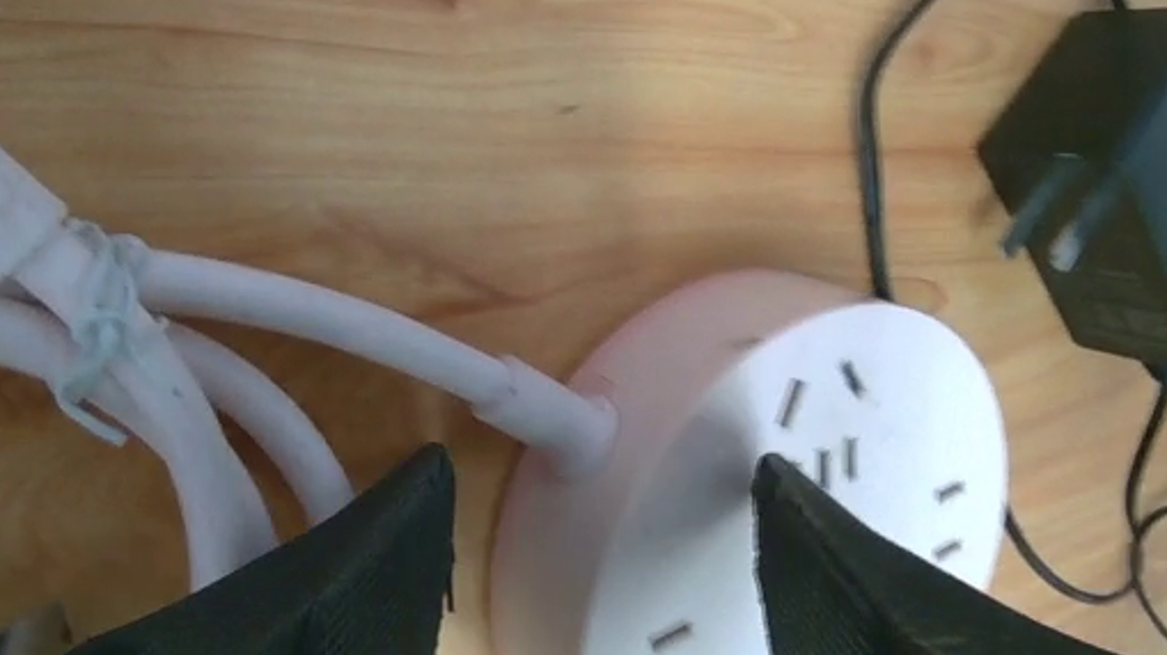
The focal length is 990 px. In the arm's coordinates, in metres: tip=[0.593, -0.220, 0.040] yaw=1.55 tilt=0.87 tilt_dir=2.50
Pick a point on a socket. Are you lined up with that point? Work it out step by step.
Socket: pixel (766, 365)
Where the gripper would land if lowered vertically: (595, 464)
Gap right in the image ≈ 0.024 m
Gap up in the image ≈ 0.014 m
Image right, in the arm's axes = (cos(yaw), sin(yaw)) = (cos(1.55), sin(1.55)) = (0.021, 1.000)
Image up, in the arm's axes = (-sin(yaw), cos(yaw)) = (-1.000, 0.021)
Move = gap right × image right + gap up × image up = 0.024 × (0.021, 1.000) + 0.014 × (-1.000, 0.021) = (-0.013, 0.024) m
Goal = tip + move = (0.593, -0.220) + (-0.013, 0.024) = (0.580, -0.196) m
Distance to move = √((-0.013)² + 0.024²) = 0.027 m
Lined up (within 0.02 m)? 0.027 ≥ 0.02, so no
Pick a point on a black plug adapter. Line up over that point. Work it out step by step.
Black plug adapter: pixel (1119, 161)
Where the gripper would land if lowered vertically: (595, 464)
Gap right in the image ≈ 0.109 m
Gap up in the image ≈ 0.045 m
Image right, in the arm's axes = (cos(yaw), sin(yaw)) = (cos(1.55), sin(1.55)) = (0.021, 1.000)
Image up, in the arm's axes = (-sin(yaw), cos(yaw)) = (-1.000, 0.021)
Move = gap right × image right + gap up × image up = 0.109 × (0.021, 1.000) + 0.045 × (-1.000, 0.021) = (-0.043, 0.110) m
Goal = tip + move = (0.593, -0.220) + (-0.043, 0.110) = (0.550, -0.110) m
Distance to move = √((-0.043)² + 0.110²) = 0.118 m
Lined up before the move (within 0.02 m)? 0.118 ≥ 0.02, so no
